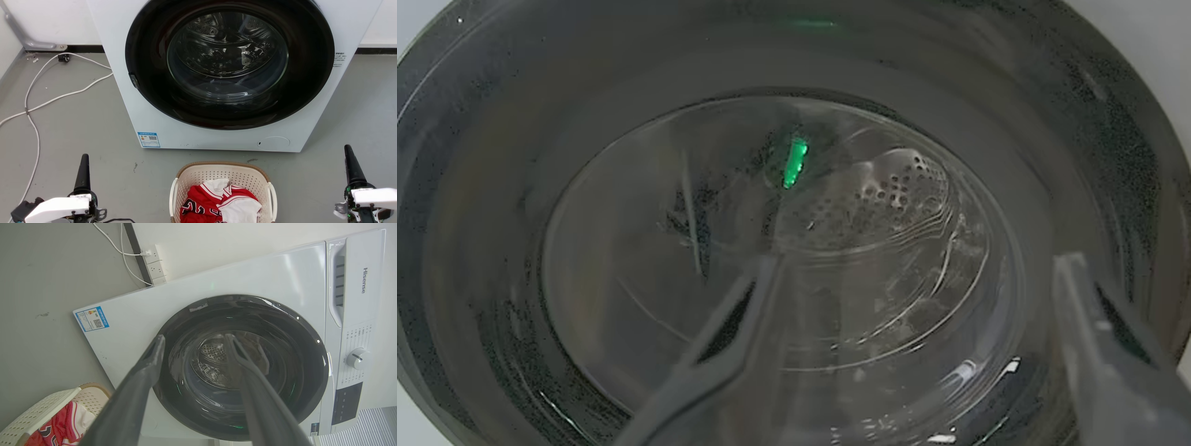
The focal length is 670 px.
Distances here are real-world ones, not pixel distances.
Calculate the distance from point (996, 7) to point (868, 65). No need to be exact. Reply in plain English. I get 7 cm.
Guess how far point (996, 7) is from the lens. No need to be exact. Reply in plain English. Somewhere near 29 cm.
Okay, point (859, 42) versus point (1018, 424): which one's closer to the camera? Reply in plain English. Point (859, 42).
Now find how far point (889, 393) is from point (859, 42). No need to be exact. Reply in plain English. The distance is about 30 cm.
